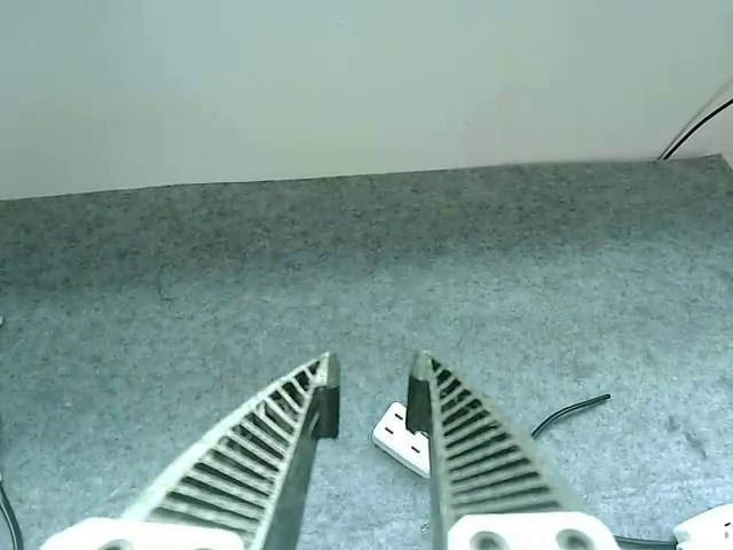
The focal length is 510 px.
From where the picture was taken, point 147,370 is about 38.5 centimetres away.
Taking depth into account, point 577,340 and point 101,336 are 37.6 centimetres apart.
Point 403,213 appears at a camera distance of 47.3 centimetres.
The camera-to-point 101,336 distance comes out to 39.5 centimetres.
